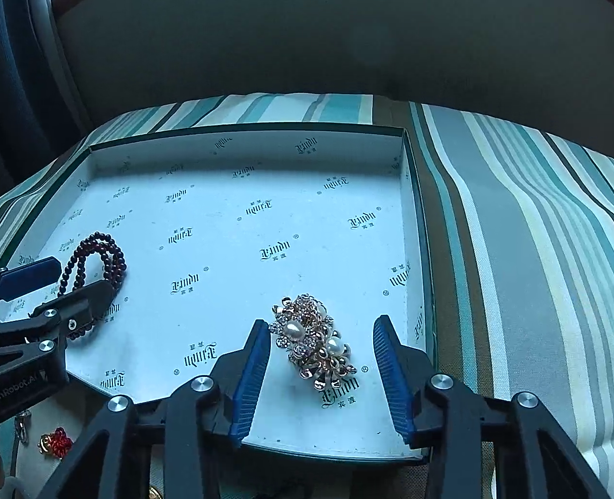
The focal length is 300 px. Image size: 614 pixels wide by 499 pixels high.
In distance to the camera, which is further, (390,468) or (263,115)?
(263,115)

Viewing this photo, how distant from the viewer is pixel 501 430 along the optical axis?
0.058 m

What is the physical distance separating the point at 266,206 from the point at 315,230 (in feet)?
0.143

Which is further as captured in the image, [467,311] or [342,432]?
[467,311]

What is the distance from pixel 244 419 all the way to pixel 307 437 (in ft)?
0.173

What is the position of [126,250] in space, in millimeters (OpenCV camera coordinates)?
(-136, 1, 193)

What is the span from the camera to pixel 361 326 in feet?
0.475

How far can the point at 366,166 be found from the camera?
0.742 ft

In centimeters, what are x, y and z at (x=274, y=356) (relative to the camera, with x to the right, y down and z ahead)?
(-1.6, 5.3, 13.8)

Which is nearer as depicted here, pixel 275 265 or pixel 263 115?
pixel 275 265

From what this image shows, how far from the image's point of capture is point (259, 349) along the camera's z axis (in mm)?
103

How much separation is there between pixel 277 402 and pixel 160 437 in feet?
0.222

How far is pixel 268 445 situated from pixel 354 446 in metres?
0.038

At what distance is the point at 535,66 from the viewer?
16.09 inches

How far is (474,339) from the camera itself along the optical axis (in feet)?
0.436

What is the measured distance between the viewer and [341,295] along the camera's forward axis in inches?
6.21

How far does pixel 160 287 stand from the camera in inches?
6.66

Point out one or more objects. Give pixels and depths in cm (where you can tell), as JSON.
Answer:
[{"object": "teal striped cloth", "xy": [536, 244], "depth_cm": 16.8}, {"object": "red knotted charm", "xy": [57, 443]}, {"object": "box", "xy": [271, 229], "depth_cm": 19.2}]
